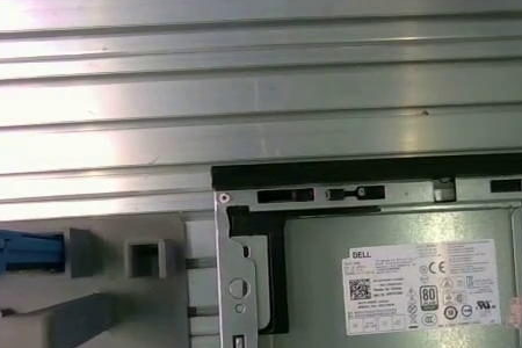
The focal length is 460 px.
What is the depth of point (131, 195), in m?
0.381
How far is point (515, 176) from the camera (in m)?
0.218
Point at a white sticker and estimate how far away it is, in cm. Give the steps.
Location: (419, 287)
Endpoints: (343, 292), (496, 280)
Span in the image = √((496 - 343)² + (292 - 280)²) = 153 px
Physical span ≈ 7.6 cm
Depth = focal length · physical span / span in the image = 460 · 7.6 / 153 = 22.8 cm
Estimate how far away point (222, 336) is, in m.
0.207
